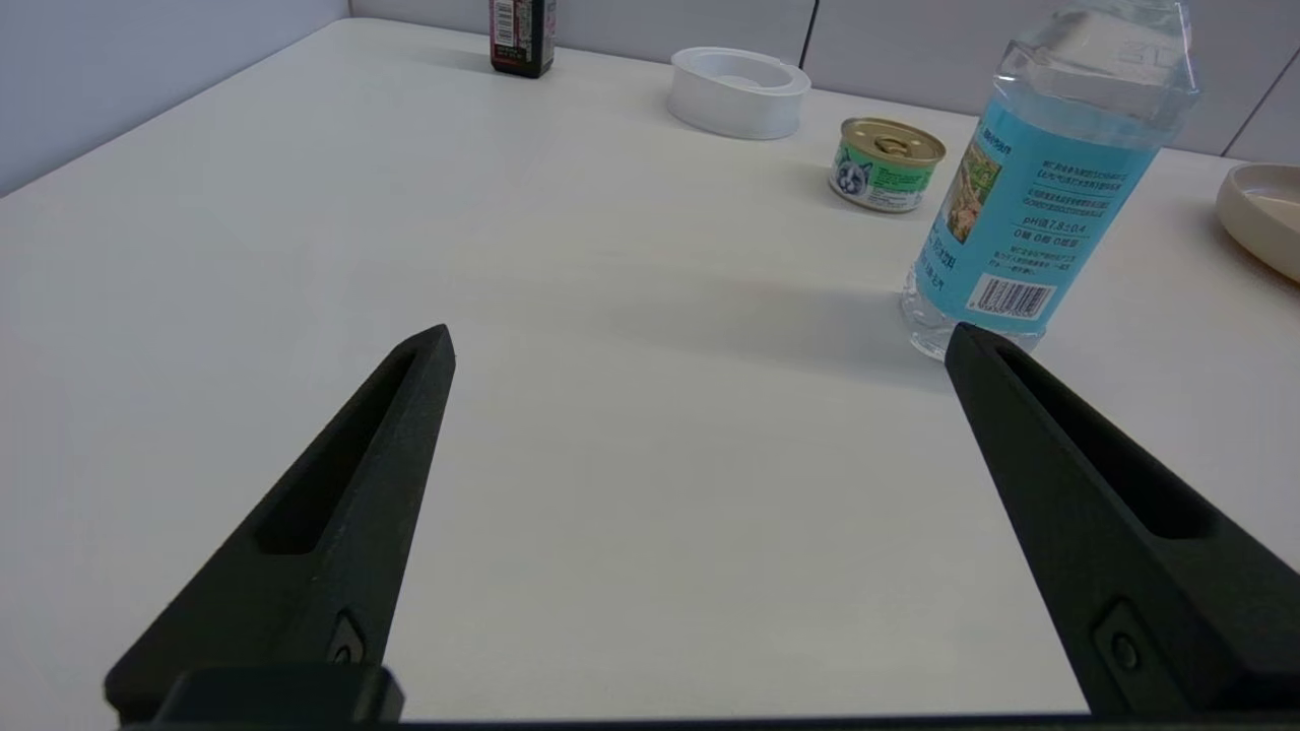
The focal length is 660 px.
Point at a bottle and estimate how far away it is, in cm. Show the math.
Location: (1046, 183)
Opposite edges: (976, 128), (1114, 218)
Size in pixels = √((1114 - 976)² + (218 - 128)²) = 165 px
True size ≈ 6.1 cm
Depth = focal length · true size / size in pixels = 660 · 6.1 / 165 = 24.4 cm
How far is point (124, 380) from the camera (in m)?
0.230
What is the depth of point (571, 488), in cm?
22.0
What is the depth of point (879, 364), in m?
0.294
